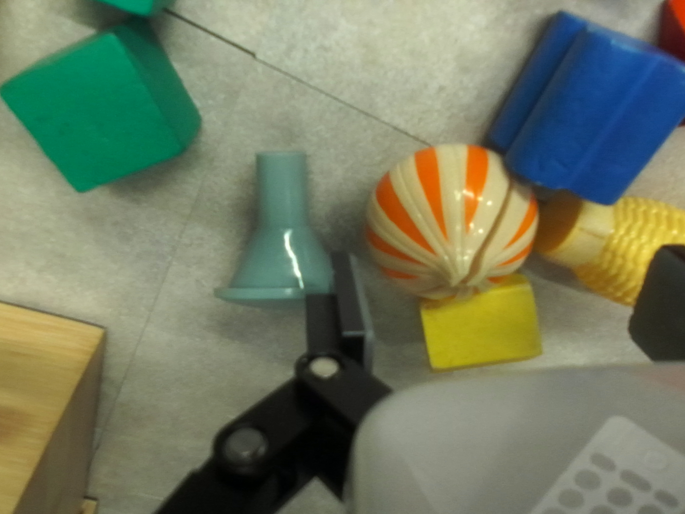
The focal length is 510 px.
A string stretched from pixel (x=360, y=422) to pixel (x=11, y=352) would measure 7.0 inches.
From the camera's viewpoint, the farther of pixel (x=166, y=167) and pixel (x=162, y=401) is pixel (x=162, y=401).
Looking through the camera, pixel (x=11, y=352) is about 7.7 inches away.
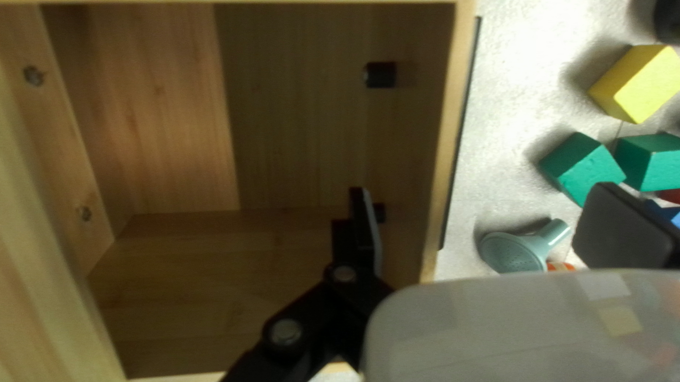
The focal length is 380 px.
A string stretched from pixel (x=491, y=182) to pixel (x=491, y=245) would measure 2.2 inches.
From the camera's viewpoint, the farther of pixel (x=624, y=139) and pixel (x=396, y=311) is pixel (x=624, y=139).
Looking through the camera, pixel (x=403, y=330) is about 2.9 inches away.
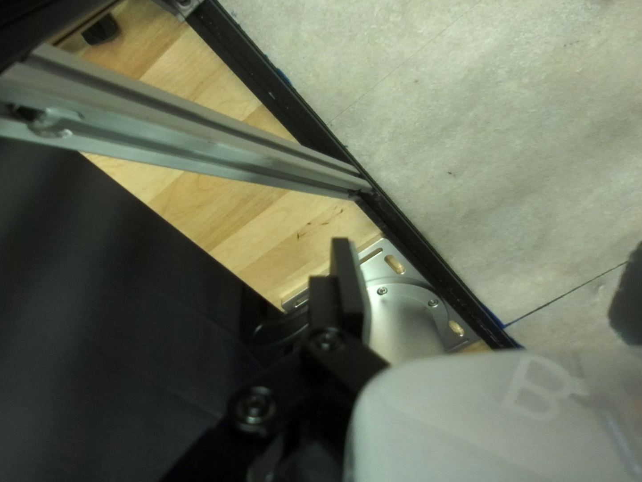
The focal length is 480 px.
A string stretched from pixel (x=264, y=182) to pixel (x=368, y=175) would measure 6.4 inches.
From the camera's viewpoint, the farther of pixel (x=368, y=175) and pixel (x=547, y=294) is pixel (x=547, y=294).
Looking through the camera, pixel (x=382, y=339) is about 16.7 inches away.
